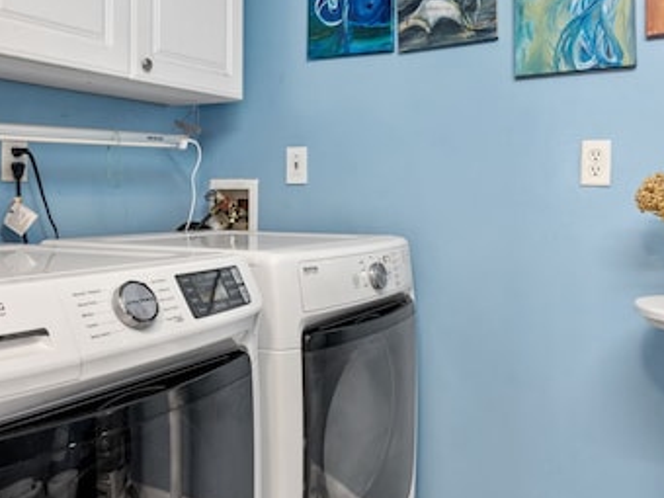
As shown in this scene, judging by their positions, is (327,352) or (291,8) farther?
(291,8)

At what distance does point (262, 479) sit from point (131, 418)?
452 millimetres

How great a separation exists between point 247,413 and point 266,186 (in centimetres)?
110

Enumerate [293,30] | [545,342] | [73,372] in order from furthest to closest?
[293,30] → [545,342] → [73,372]

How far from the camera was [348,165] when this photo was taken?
206 centimetres

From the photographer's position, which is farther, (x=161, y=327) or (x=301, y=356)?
(x=301, y=356)

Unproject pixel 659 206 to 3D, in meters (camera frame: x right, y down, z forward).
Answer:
(0.72, -0.09, 1.41)

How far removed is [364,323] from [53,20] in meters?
1.00

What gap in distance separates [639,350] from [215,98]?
1.44m

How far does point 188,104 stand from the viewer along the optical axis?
7.63ft

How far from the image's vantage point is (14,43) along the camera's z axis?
147cm

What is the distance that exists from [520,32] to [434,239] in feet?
2.06

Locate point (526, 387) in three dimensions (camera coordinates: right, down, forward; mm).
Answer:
(529, 372, 1809)

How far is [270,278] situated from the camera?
1.33 metres

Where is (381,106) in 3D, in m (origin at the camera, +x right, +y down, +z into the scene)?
(0.15, -0.44, 1.99)

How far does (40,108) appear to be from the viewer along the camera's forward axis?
6.21 ft

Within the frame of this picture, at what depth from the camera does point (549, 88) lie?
1.71 m

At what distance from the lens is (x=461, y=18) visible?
1.82 m

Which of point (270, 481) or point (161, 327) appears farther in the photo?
point (270, 481)

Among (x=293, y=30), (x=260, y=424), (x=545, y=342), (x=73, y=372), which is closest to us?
(x=73, y=372)

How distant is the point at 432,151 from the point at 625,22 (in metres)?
0.62

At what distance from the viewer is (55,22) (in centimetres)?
155

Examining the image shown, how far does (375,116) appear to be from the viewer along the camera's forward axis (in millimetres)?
1999
